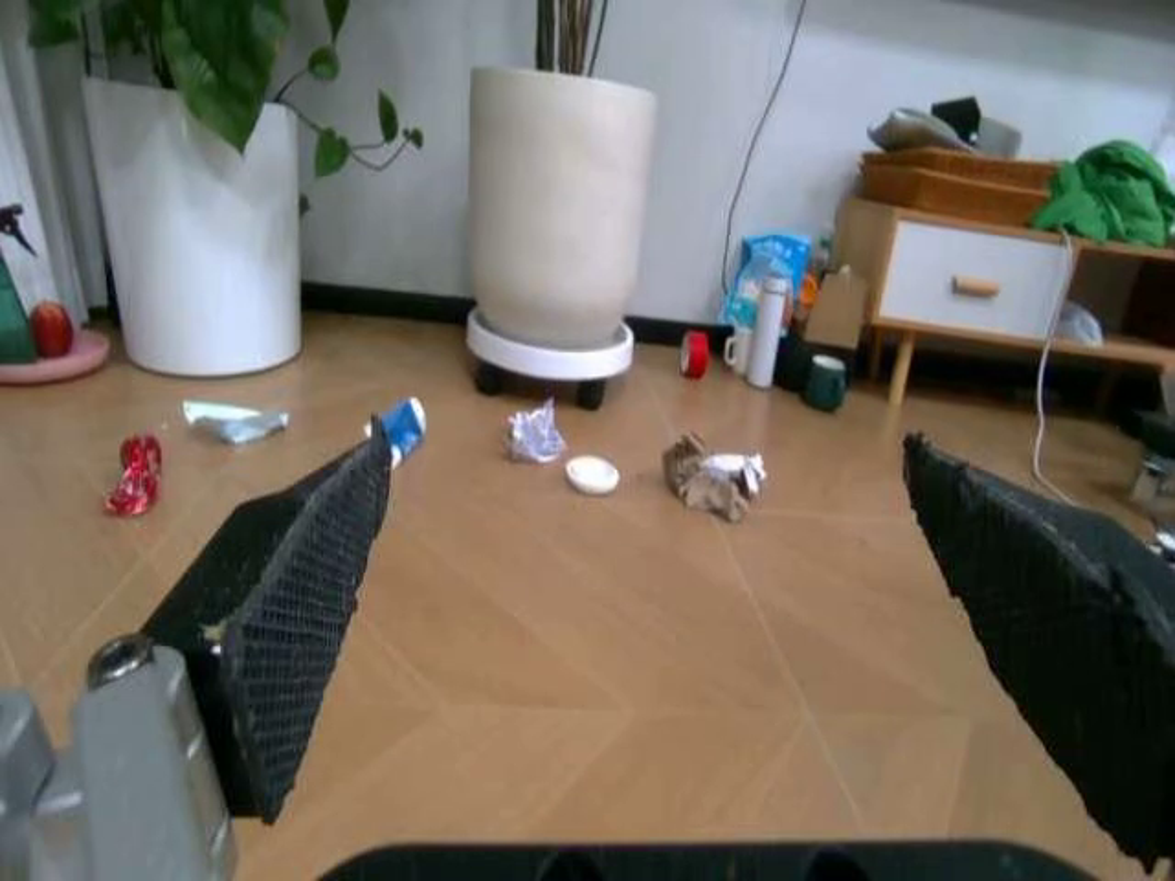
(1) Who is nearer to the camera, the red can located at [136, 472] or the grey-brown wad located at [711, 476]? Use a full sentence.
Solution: Weighing the red can located at [136, 472] against the grey-brown wad located at [711, 476] for camera distance, the nearer is the red can.
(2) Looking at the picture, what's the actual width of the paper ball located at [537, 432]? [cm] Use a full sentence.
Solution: The real-world width of the paper ball located at [537, 432] is close to 9.4 centimeters.
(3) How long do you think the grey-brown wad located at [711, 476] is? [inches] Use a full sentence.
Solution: The maximum extent of the grey-brown wad located at [711, 476] is roughly 7.0 inches.
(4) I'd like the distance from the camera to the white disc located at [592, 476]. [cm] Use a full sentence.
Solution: The distance between the lens and the white disc located at [592, 476] is 104.1 centimeters.
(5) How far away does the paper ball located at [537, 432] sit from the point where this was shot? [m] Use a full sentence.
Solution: The paper ball located at [537, 432] is at a depth of 1.082 meters.
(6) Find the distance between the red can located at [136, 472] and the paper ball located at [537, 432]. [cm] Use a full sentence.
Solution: From the red can located at [136, 472] to the paper ball located at [537, 432] it is 61.2 centimeters.
